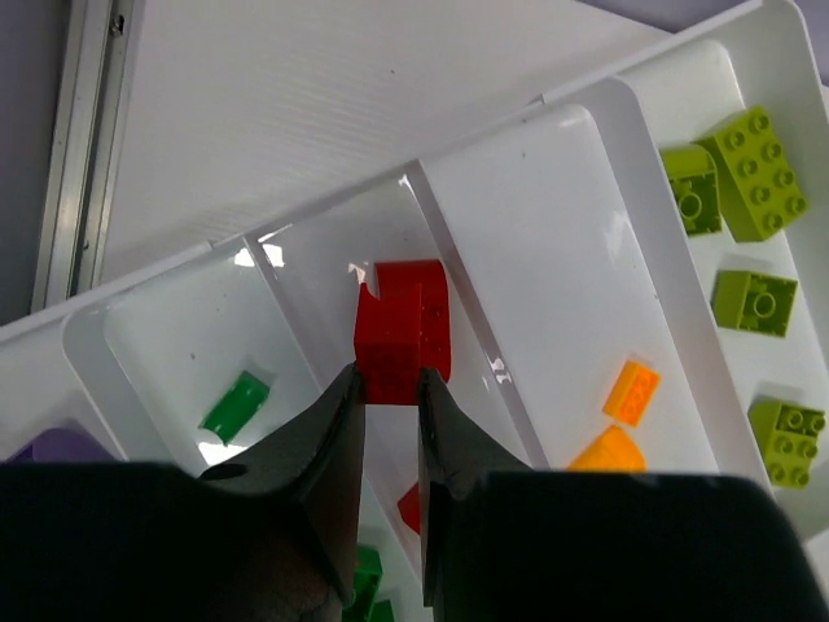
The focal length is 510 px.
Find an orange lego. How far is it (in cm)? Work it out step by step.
Pixel: (637, 382)
Opposite edges: (619, 418), (645, 366)
Apparent span = sqrt((645 - 619)**2 + (418 - 366)**2) = 58 px
True span ~ 3.1 cm
Depth = focal length * true span / apparent span = 510 * 3.1 / 58 = 27.3 cm
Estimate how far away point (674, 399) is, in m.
0.286
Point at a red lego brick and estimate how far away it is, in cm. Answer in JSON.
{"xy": [398, 277], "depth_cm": 23.6}
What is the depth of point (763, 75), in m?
0.259
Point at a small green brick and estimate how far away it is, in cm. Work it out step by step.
Pixel: (753, 301)
Opposite edges: (748, 330), (758, 274)
Apparent span = sqrt((758 - 748)**2 + (330 - 274)**2) = 57 px
True span ~ 3.1 cm
Depth = focal length * true span / apparent span = 510 * 3.1 / 57 = 27.7 cm
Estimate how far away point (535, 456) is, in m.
0.273
